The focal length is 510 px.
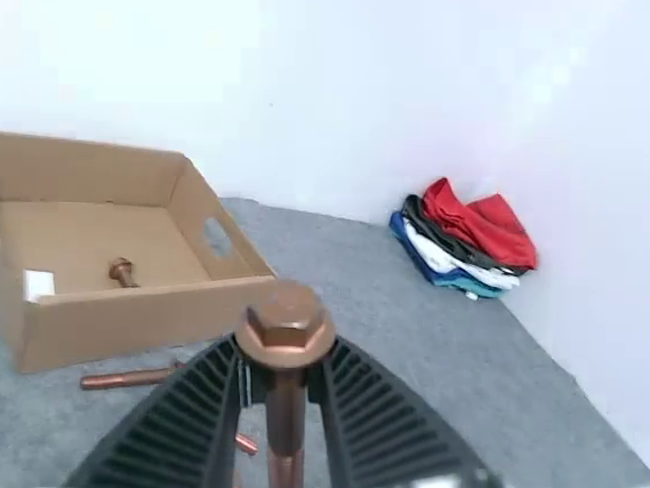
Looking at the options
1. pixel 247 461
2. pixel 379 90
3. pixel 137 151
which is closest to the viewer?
pixel 247 461

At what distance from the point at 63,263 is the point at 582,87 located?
703 mm

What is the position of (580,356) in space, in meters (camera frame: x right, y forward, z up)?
(0.350, 0.716, -0.153)

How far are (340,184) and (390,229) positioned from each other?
135 mm

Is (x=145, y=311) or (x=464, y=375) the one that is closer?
(x=145, y=311)

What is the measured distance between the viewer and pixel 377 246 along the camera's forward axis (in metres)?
0.740

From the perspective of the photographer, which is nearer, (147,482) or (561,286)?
(147,482)

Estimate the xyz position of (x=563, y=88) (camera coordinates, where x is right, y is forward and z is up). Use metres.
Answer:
(0.346, 0.763, 0.225)

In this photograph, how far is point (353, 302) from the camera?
23.21 inches

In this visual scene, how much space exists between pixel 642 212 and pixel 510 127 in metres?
0.227

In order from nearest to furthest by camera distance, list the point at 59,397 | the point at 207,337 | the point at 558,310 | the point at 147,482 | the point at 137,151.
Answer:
the point at 147,482 → the point at 59,397 → the point at 207,337 → the point at 137,151 → the point at 558,310

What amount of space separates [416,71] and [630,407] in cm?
50.4

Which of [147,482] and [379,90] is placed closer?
[147,482]

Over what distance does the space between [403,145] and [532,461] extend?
1.384 feet

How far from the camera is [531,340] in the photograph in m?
0.747

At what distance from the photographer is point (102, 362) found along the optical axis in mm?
363

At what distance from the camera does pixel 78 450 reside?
30.8 cm

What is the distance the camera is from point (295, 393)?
122 mm

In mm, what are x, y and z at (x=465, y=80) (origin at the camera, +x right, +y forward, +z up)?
(188, 702, 219)

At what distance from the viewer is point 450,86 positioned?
696 mm

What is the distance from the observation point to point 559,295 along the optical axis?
2.445 feet

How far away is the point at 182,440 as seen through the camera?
0.089 m

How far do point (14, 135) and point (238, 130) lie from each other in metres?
0.237
